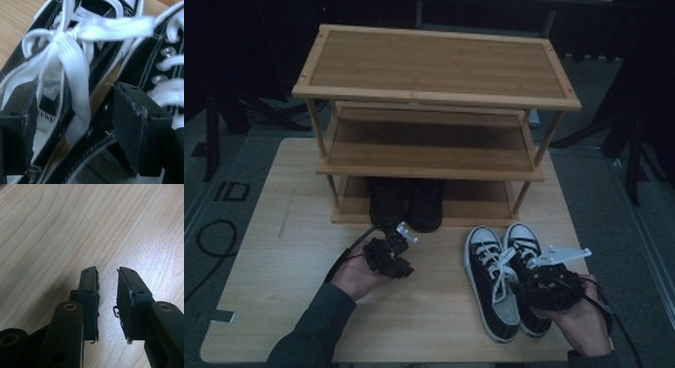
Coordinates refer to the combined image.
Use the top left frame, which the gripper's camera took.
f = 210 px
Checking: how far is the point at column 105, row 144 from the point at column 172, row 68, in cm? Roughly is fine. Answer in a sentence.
The distance separating the point at column 105, row 144 and the point at column 172, row 68 is roughly 7 cm.
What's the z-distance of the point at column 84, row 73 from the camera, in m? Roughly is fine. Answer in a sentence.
Along the camera's viewing axis, the point at column 84, row 73 is 0.13 m out.
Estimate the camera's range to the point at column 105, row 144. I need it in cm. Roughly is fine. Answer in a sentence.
The point at column 105, row 144 lies at roughly 13 cm from the camera.
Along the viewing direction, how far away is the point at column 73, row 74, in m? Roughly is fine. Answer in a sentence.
From the lens, the point at column 73, row 74 is about 0.12 m away.
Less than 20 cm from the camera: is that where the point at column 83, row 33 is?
Yes.
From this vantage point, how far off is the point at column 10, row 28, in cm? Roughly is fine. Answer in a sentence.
From where the picture was taken, the point at column 10, row 28 is about 21 cm away.
